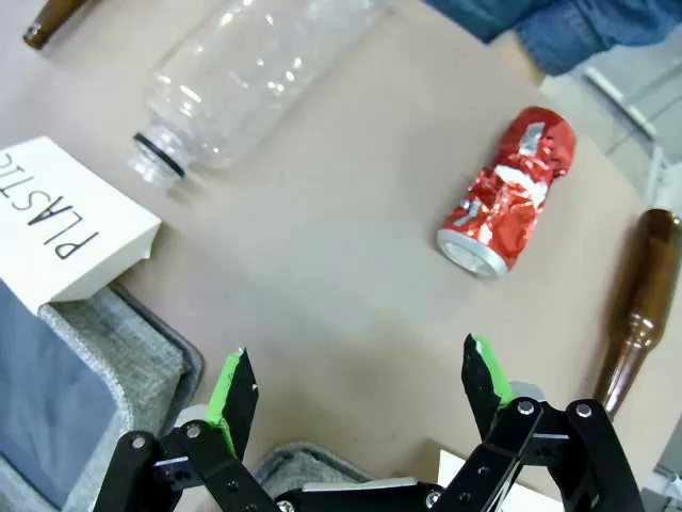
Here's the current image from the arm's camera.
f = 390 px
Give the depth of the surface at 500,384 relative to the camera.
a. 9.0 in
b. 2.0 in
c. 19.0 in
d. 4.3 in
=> d
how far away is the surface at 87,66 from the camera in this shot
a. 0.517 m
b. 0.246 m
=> b
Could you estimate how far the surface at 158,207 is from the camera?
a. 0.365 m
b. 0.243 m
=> b
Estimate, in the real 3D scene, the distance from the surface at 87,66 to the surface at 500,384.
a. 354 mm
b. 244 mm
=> a
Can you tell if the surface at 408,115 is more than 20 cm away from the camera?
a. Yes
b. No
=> a
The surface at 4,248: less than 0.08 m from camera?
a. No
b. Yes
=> a
